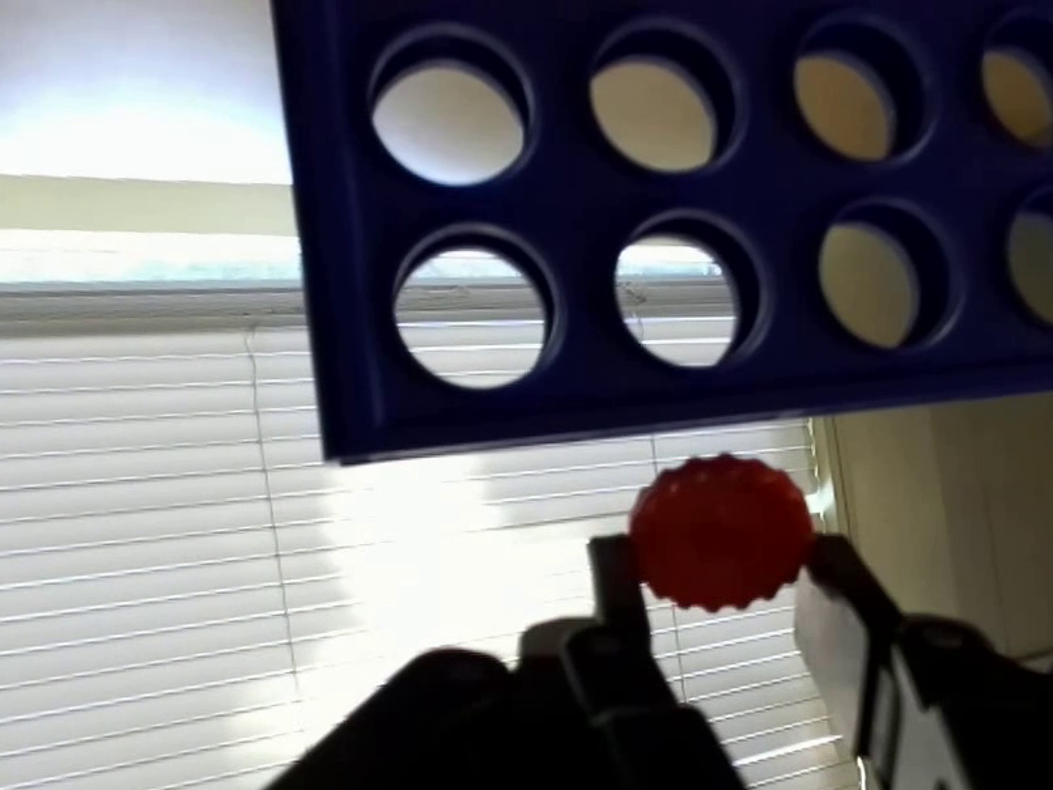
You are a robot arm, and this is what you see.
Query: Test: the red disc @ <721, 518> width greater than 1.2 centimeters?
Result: yes
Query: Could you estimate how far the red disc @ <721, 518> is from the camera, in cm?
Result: 15.3 centimeters
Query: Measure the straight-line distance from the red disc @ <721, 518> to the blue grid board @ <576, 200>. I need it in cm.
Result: 5.8 centimeters
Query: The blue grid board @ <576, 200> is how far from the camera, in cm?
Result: 16.1 centimeters
